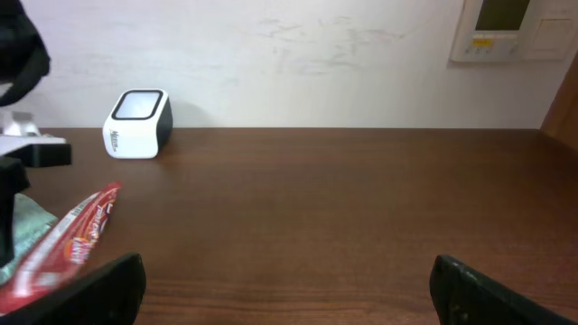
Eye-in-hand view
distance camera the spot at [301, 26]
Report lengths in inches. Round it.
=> 21
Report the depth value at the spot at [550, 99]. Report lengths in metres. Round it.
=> 0.61
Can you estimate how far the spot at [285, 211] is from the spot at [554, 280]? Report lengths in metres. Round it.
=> 0.29
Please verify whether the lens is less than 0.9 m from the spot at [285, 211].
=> yes
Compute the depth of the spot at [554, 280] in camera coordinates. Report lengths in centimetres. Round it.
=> 29
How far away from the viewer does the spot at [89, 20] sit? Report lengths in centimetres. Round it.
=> 53
